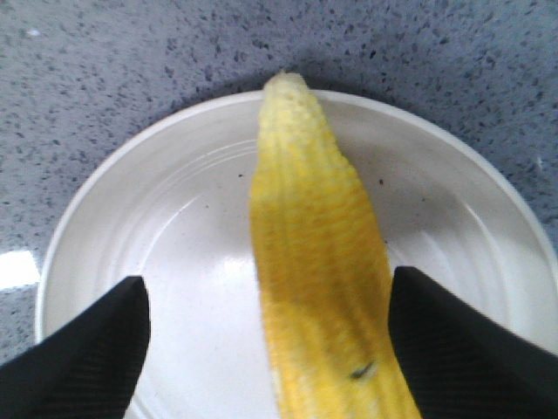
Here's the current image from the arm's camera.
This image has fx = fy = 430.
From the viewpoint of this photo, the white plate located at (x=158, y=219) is 17.5 cm away.
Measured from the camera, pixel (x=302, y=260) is 13.0 cm away.
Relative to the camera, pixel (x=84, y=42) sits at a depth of 17.7 cm.
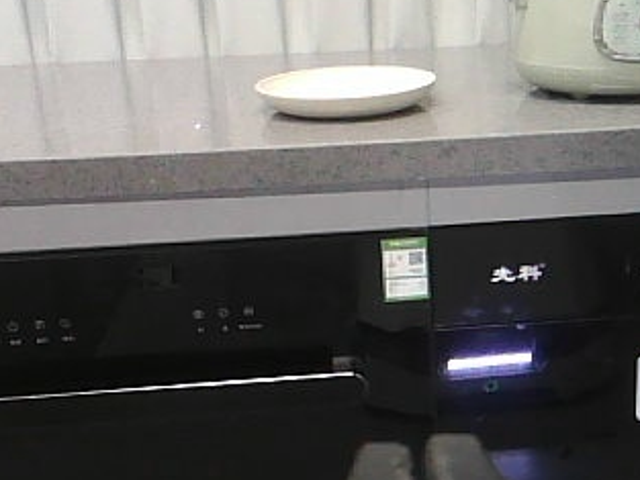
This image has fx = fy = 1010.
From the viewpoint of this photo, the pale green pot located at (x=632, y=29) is 98.9 cm away.
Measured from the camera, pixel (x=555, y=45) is 104.1 cm away.
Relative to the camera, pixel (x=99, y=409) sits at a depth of 101.6 cm.
